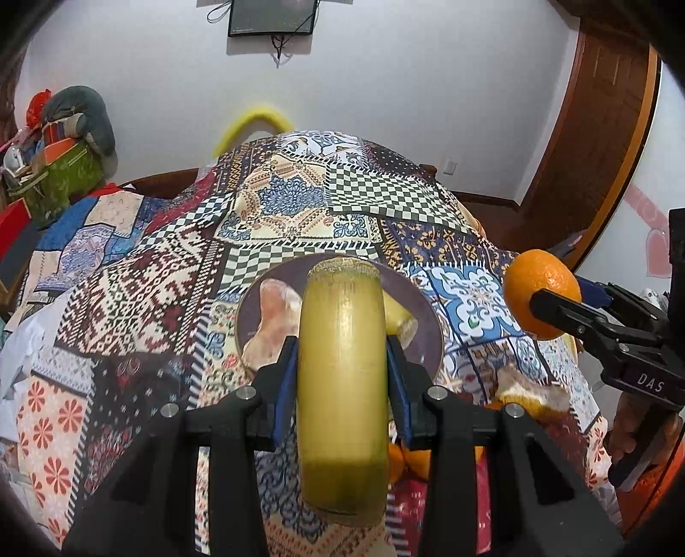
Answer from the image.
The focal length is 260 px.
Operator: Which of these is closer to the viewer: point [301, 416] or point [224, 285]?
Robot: point [301, 416]
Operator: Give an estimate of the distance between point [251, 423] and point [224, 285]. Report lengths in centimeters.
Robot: 23.4 cm
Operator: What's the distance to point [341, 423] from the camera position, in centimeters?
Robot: 8.1 cm
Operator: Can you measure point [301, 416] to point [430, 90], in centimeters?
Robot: 163.0 cm
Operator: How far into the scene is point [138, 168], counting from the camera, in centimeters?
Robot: 107.3 cm
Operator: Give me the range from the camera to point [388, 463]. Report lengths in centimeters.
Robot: 8.4 cm
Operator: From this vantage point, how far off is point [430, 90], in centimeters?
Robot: 116.9 cm
